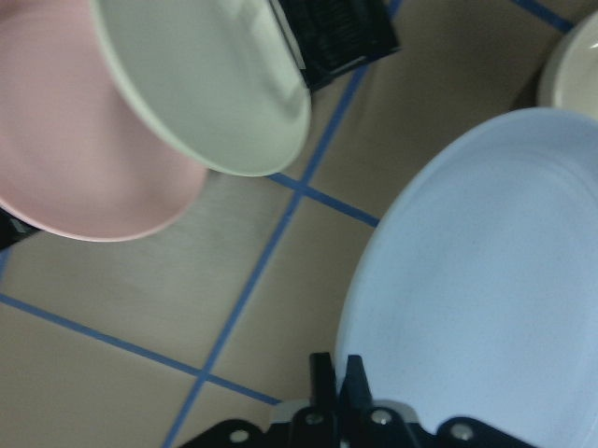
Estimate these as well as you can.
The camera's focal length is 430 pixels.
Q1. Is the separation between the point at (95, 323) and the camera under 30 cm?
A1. no

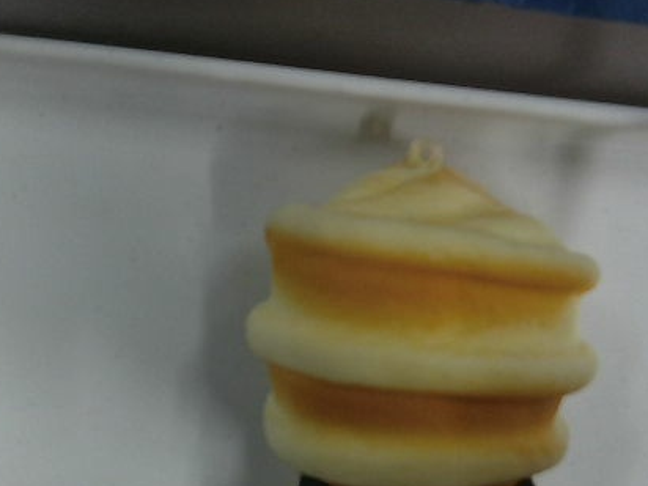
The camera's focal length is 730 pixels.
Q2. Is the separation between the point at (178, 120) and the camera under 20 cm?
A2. yes

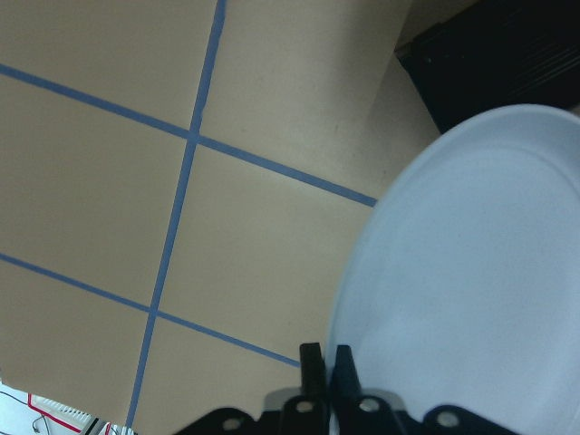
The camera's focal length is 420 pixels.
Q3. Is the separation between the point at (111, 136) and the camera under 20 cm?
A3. no

